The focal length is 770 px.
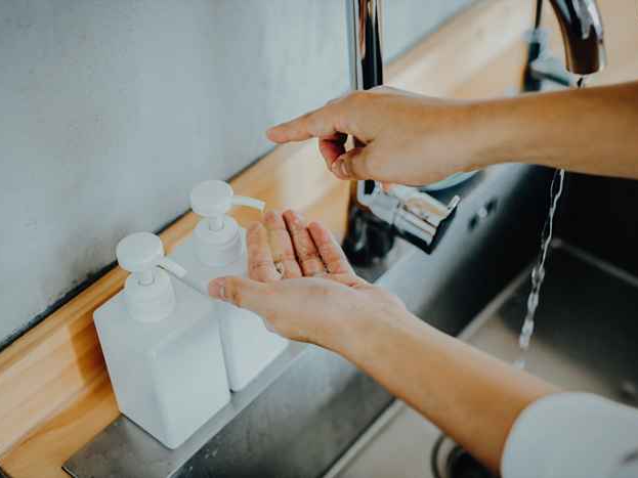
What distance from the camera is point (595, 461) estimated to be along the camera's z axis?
1.52 feet

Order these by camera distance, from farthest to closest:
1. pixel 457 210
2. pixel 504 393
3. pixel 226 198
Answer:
pixel 457 210 → pixel 226 198 → pixel 504 393

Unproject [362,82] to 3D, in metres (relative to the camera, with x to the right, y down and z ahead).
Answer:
(0.04, -0.14, 0.68)

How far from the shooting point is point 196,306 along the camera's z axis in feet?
2.01

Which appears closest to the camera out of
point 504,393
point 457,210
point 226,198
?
point 504,393

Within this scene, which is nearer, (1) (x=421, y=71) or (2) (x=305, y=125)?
(2) (x=305, y=125)

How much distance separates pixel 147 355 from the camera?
0.58 m

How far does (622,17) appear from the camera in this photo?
108 centimetres

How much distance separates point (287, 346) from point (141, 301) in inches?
7.5

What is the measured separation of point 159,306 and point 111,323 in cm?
4

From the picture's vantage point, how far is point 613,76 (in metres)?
1.03

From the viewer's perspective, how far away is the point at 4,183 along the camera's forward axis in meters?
0.54

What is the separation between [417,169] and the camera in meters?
0.60

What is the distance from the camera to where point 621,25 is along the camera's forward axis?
42.5 inches

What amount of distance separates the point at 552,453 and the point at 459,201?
375 mm

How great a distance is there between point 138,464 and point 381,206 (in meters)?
0.33

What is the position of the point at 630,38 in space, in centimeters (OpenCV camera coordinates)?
(44, -28, 109)

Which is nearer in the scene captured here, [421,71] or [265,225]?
[265,225]

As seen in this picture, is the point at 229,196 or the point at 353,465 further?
the point at 353,465

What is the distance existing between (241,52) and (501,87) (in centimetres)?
46

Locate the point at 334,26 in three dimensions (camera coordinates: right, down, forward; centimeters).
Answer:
(2, -21, 77)

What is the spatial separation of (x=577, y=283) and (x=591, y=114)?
1.91 ft

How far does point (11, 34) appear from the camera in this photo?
0.50m
